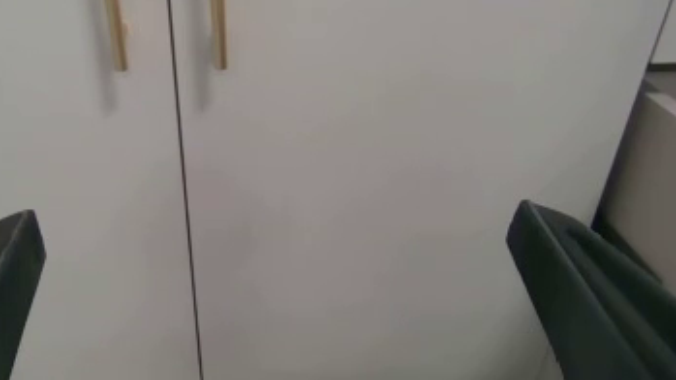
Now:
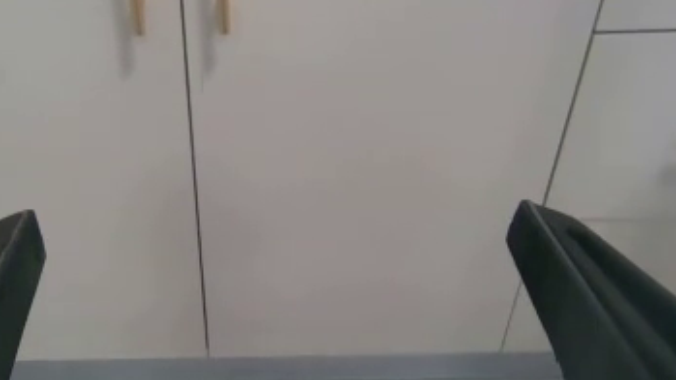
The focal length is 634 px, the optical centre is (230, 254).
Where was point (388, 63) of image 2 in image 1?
[411, 99]
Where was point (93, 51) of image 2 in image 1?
[70, 87]
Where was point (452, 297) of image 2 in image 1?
[476, 351]
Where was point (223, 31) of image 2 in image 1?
[220, 66]
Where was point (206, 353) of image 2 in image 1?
out of view
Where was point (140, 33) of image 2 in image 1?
[123, 68]
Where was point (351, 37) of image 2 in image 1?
[369, 71]
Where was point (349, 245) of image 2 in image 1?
[363, 297]
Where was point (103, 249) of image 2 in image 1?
[86, 302]
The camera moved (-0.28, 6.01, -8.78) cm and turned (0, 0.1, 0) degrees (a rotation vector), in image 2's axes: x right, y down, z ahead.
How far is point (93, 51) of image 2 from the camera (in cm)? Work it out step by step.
Same point in image 1: (70, 87)
Lens distortion: small
Corrected for the turn = (70, 87) rotated by (0, -0.1, 0) degrees = (69, 87)
Disparity in y = 87 − 51 = 36 px
Pixels from centre = 87 − 254 = -167 px
Depth = (focal length × move down − pixels from centre × move ahead) / disparity = (634 × 6.01 − (-167) × (-8.78)) / 36 = (3810.34 − 1466.26) / 36 = 2344.08 / 36 = 65.1 cm
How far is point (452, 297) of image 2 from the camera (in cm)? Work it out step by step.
Same point in image 1: (476, 351)
Lens distortion: small
Corrected for the turn = (476, 351) rotated by (0, -0.1, 0) degrees = (475, 351)
Disparity in y = 351 − 297 = 54 px
Pixels from centre = 351 − 254 = 97 px
Depth = (focal length × move down − pixels from centre × move ahead) / disparity = (634 × 6.01 − 97 × (-8.78)) / 54 = (3810.34 − (-851.66)) / 54 = 4662 / 54 = 86.3 cm
